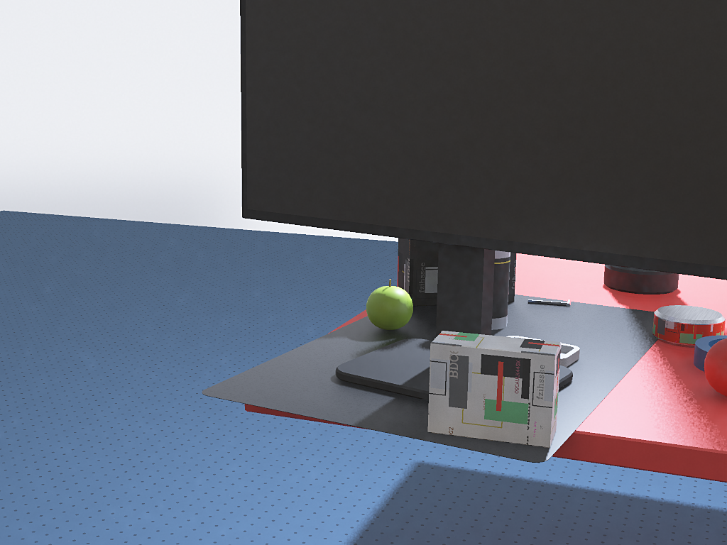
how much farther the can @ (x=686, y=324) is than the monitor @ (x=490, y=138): 0.199 m
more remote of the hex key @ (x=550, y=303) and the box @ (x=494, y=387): The hex key
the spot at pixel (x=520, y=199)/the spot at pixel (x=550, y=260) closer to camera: The spot at pixel (x=520, y=199)
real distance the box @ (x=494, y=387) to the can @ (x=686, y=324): 0.421 m
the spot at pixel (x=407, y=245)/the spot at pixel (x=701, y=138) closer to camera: The spot at pixel (x=701, y=138)
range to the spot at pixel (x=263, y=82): 1.150 m
